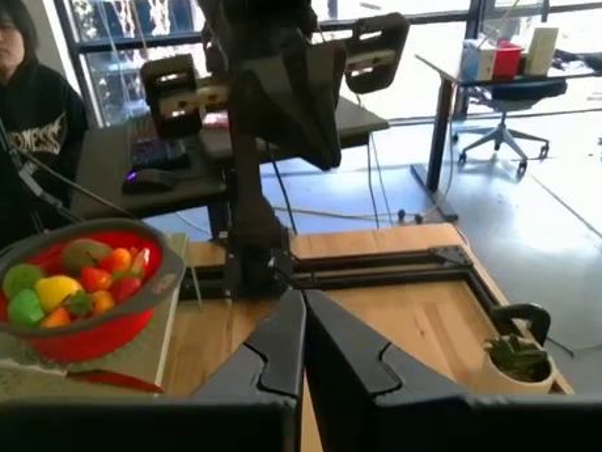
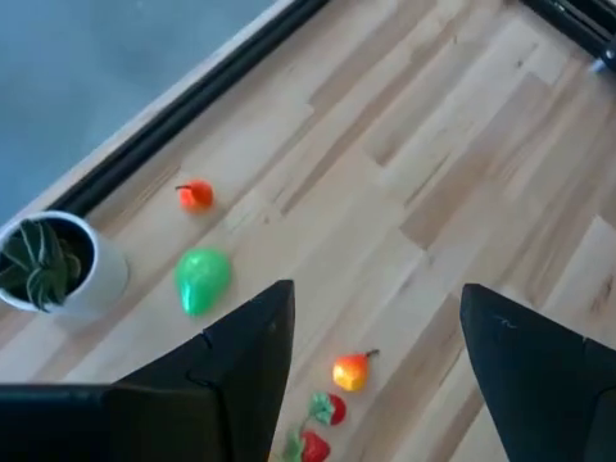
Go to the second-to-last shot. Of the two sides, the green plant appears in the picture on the right.
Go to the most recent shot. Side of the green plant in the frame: left.
